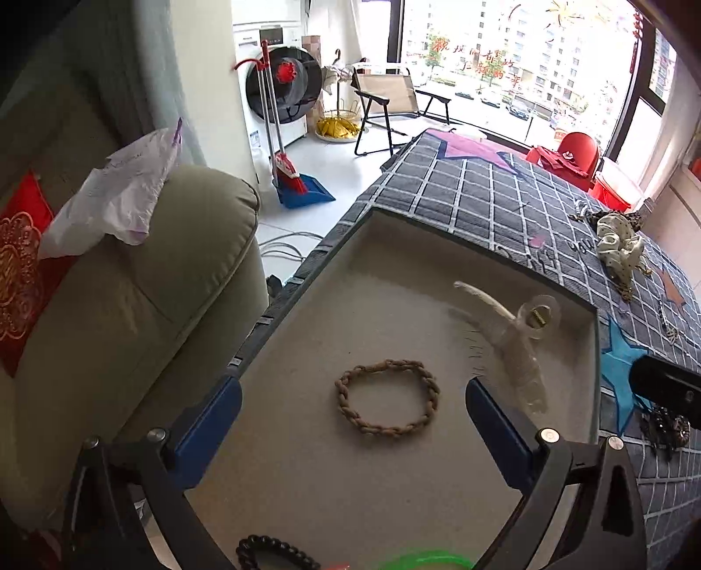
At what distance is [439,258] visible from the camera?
20.2 centimetres

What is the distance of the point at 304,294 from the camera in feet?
0.555

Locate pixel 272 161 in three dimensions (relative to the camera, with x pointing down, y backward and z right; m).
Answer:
(-0.596, -1.020, -0.347)

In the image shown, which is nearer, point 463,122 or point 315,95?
point 315,95

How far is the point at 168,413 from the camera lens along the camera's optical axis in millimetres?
355

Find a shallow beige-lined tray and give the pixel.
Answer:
(307,333)

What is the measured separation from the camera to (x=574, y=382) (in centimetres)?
15.3

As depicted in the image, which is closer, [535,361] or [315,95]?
[535,361]

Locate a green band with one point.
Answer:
(421, 561)

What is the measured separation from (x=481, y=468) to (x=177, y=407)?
0.458 metres

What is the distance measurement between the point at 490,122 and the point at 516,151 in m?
0.284

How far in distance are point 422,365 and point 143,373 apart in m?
0.385

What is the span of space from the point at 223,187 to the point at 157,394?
1.149ft

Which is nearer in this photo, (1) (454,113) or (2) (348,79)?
(2) (348,79)

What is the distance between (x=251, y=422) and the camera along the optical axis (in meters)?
0.139

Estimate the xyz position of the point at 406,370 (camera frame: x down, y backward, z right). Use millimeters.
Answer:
(44, -162, 33)

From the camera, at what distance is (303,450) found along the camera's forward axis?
0.436 feet

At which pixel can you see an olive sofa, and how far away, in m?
(132, 307), 0.290 m

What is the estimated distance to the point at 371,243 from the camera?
0.210 metres

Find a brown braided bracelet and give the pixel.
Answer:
[388, 397]

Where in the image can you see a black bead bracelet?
(272,553)

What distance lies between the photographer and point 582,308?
15.9cm
